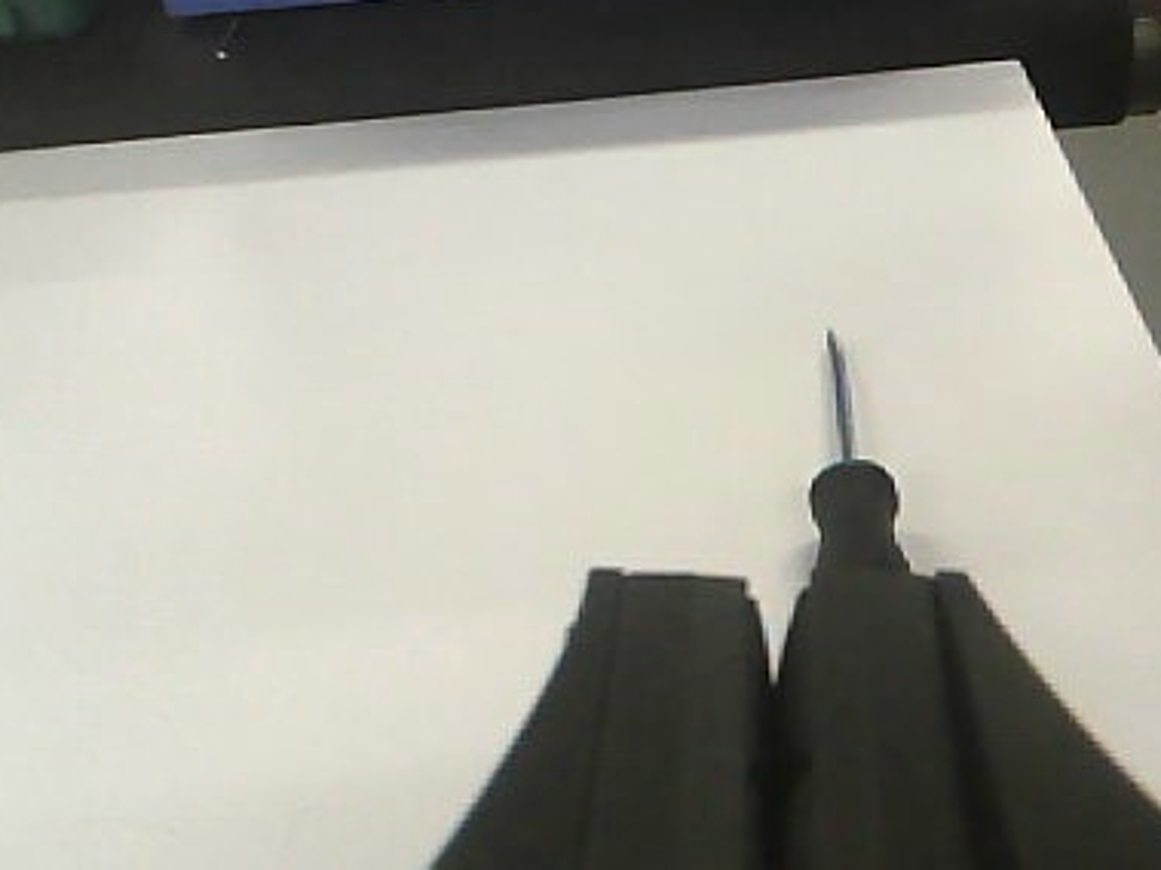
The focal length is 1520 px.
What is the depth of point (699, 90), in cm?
75.5
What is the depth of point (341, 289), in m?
0.606
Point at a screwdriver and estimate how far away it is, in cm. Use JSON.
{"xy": [880, 865], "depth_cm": 8.1}
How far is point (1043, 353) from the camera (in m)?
0.513
